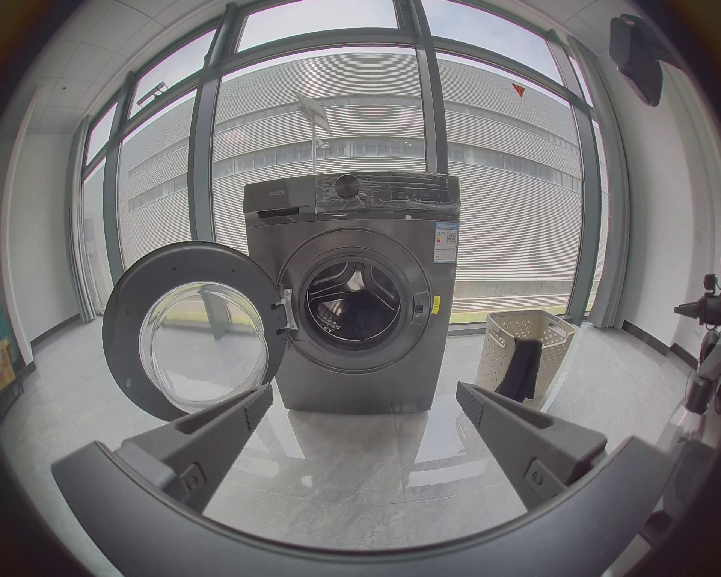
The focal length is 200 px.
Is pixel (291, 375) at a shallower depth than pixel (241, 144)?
yes

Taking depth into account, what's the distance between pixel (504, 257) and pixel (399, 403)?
1142 mm

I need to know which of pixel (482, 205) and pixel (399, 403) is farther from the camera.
pixel (482, 205)

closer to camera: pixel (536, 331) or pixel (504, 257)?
pixel (536, 331)

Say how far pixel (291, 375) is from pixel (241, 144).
1391 mm

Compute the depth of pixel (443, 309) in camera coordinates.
543 mm

